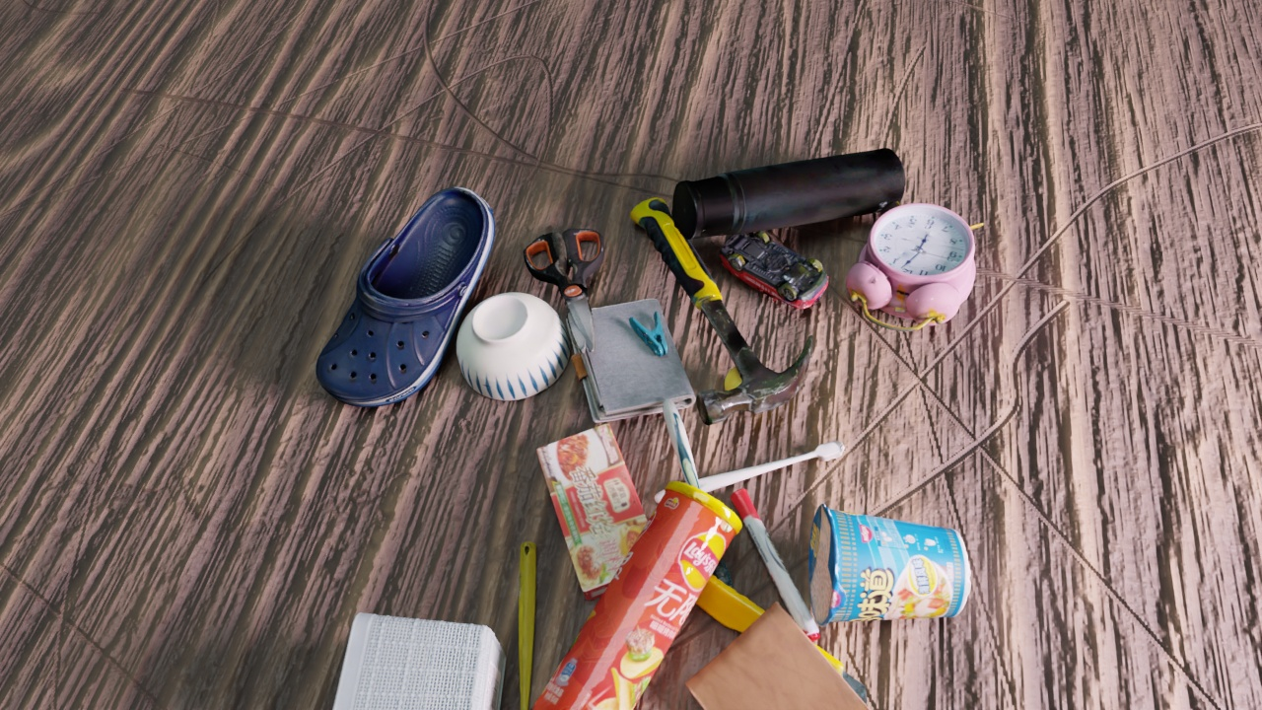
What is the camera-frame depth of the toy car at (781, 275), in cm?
94.1
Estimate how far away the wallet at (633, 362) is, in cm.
90.5
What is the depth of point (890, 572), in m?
0.683
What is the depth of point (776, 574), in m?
0.773
